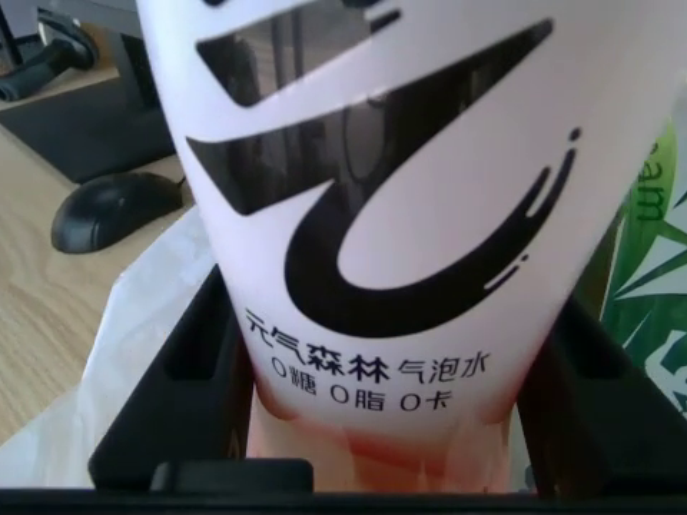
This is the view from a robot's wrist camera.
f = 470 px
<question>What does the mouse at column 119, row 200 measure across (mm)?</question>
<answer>45 mm</answer>
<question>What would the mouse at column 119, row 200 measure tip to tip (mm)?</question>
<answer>83 mm</answer>
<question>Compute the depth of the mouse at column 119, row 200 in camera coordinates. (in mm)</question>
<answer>311 mm</answer>
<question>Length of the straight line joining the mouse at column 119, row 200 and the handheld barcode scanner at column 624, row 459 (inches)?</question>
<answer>12.5 in</answer>
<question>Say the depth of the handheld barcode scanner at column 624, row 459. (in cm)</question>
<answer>6.8 cm</answer>
